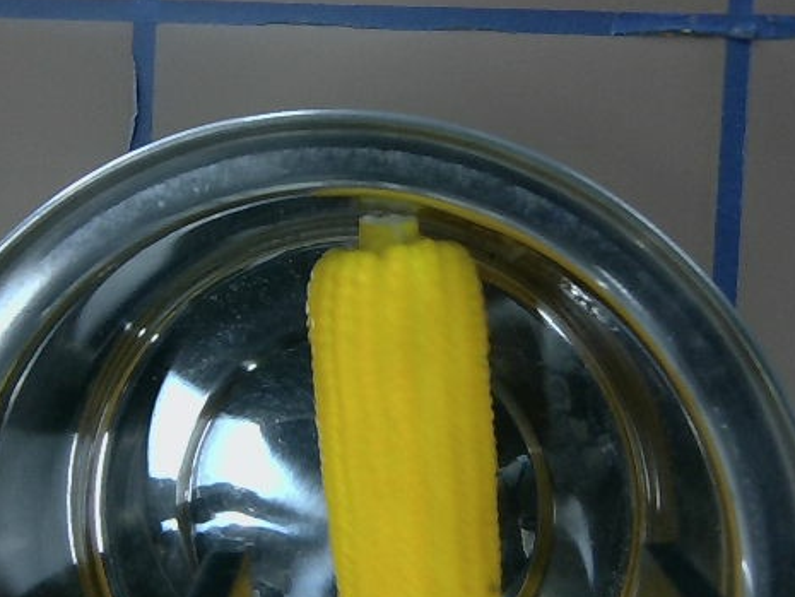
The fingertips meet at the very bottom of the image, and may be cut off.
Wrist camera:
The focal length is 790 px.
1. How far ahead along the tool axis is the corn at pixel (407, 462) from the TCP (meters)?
0.072 m
